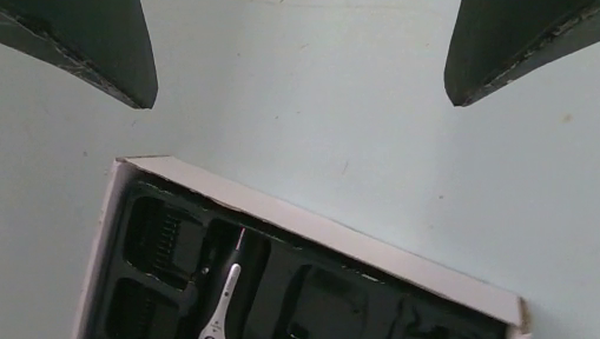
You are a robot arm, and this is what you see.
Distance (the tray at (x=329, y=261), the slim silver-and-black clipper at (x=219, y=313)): 8.8 cm
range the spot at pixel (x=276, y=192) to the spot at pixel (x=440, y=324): 14.6 cm
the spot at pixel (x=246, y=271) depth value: 32.4 cm
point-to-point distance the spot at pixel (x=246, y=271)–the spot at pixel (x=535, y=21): 26.1 cm
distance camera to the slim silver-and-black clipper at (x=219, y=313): 33.2 cm
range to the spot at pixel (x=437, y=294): 27.7 cm
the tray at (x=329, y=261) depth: 29.6 cm
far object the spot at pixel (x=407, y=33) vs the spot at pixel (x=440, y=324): The spot at pixel (x=407, y=33)
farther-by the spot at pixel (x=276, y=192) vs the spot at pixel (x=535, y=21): 27.3 cm
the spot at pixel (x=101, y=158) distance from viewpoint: 42.3 cm
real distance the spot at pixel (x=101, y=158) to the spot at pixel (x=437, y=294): 29.2 cm
